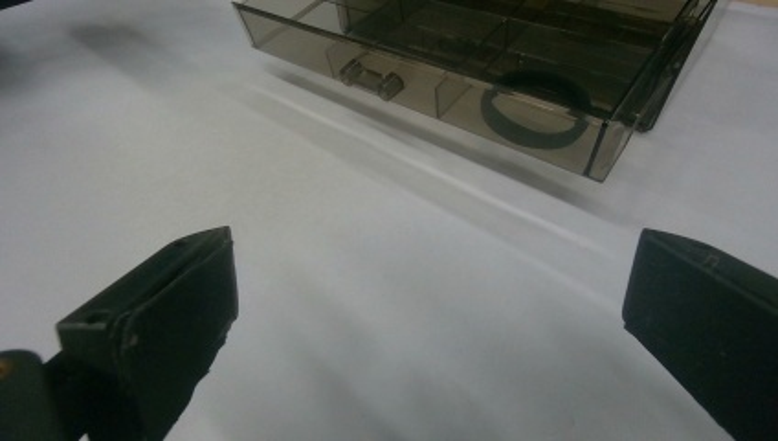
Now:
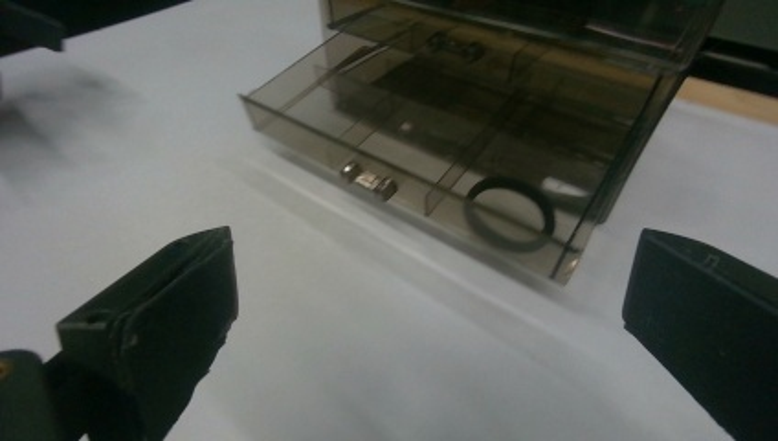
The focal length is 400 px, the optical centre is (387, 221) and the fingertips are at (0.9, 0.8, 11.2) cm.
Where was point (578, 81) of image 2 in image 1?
out of view
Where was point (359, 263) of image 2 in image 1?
[363, 178]
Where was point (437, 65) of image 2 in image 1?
out of view
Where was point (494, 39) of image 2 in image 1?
out of view
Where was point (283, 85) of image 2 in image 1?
out of view
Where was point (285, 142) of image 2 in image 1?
[285, 57]
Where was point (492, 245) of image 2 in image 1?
[516, 144]
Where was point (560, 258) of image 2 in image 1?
[597, 141]
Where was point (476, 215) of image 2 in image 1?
[497, 109]
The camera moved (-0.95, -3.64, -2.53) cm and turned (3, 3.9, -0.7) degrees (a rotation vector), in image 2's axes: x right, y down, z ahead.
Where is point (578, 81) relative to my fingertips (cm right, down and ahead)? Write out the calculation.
Match in image 1: out of view, so can't triangulate
Estimated depth: about 21.2 cm
Right of the camera: about 10.3 cm
Down from the camera: about -7.5 cm
From the fingertips = (right, down, depth) - fingertips = (10.3, -7.5, 21.2) - (0.9, 0.8, 11.2) = (9.4, -8.3, 10.0) cm
Is that point where the fingertips would close? no
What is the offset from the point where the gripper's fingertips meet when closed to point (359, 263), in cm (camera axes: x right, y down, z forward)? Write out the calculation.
Match in image 1: (363, 178)
Lens distortion: small
Without the rotation = (363, 178) rotated by (-3, -3.9, 0.7) degrees = (336, 198)
Disparity in y = 198 - 263 = -65 px
Pixels from centre = 198 - 221 = -23 px
Depth = (focal length * move down - pixels from centre * move ahead) / disparity = (400 * (-3.64) - (-23) * (-2.53)) / (-65) = (-1456 - 58.19) / (-65) = -1514.19 / (-65) = 23.3 cm
Right of the camera = (x - centre x) * depth / focal length = (359 - 387) * 23.3 / 400 = -1.6 cm
Down from the camera = (y - centre y) * depth / focal length = (263 - 221) * 23.3 / 400 = 2.4 cm
From the fingertips = (right, down, depth) - fingertips = (-1.6, 2.4, 23.3) - (0.9, 0.8, 11.2) = (-2.5, 1.6, 12.1) cm
Is that point where the fingertips would close? no
